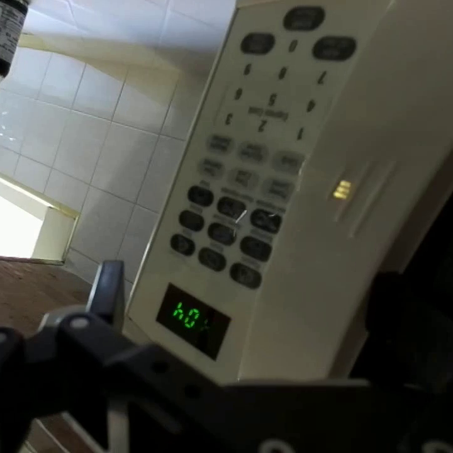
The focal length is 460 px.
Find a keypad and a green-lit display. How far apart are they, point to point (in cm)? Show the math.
Keypad: pixel (212, 258), depth ≈ 20.2 cm
Green-lit display: pixel (189, 318), depth ≈ 20.6 cm
Gap across the image ≈ 2.9 cm
Depth gap = 20.6 - 20.2 = 0.4 cm
Total distance = sqrt(gap across the image^2 + depth gap^2) = sqrt(2.9^2 + 0.4^2) = 2.9 cm
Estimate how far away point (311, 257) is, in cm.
14.7
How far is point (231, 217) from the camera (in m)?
0.199
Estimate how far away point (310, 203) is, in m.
0.150
